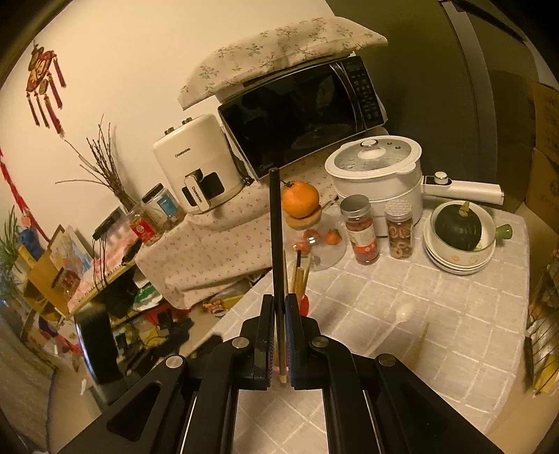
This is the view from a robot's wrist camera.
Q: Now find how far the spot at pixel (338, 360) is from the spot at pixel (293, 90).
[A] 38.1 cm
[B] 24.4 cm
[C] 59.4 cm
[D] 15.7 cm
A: [C]
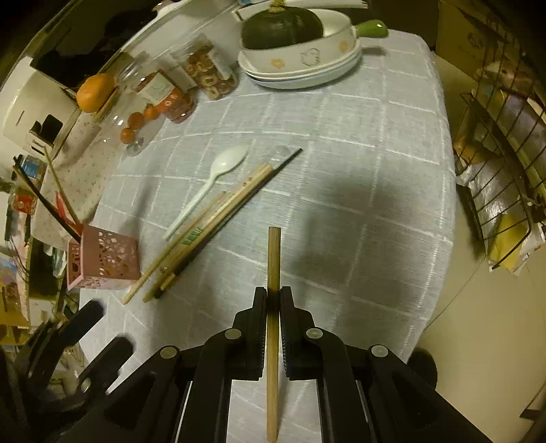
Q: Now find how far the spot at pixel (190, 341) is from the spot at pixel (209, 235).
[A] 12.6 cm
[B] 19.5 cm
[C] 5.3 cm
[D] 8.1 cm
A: [A]
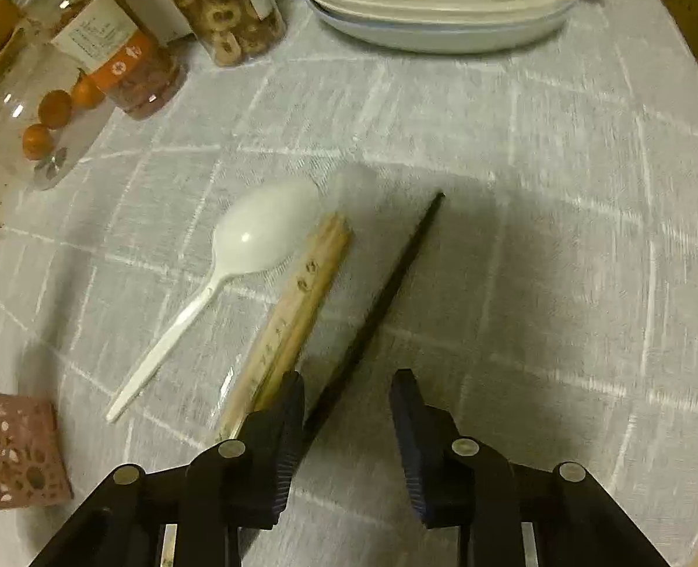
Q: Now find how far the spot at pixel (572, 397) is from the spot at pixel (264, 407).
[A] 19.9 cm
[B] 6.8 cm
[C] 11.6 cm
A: [C]
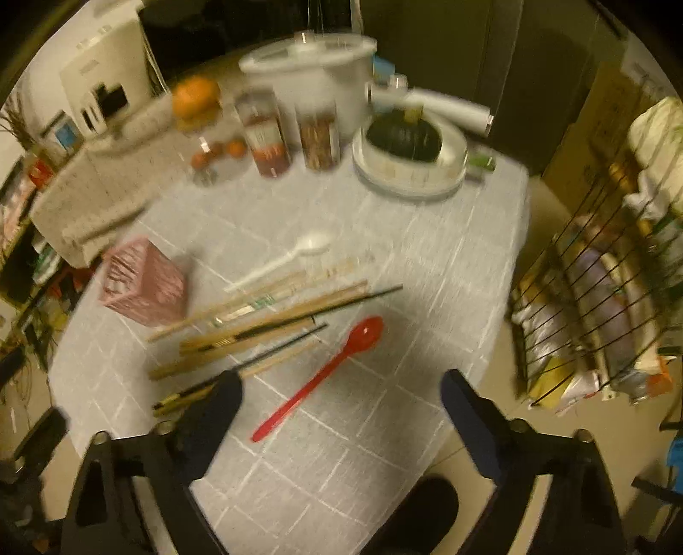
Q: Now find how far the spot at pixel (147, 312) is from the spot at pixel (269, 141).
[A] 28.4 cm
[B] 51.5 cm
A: [A]
